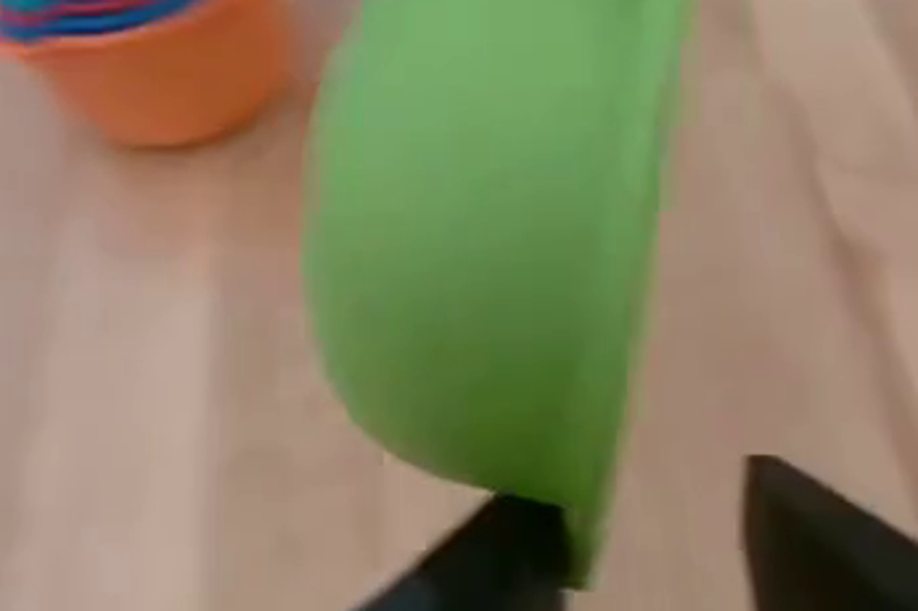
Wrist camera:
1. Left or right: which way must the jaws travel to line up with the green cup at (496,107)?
left
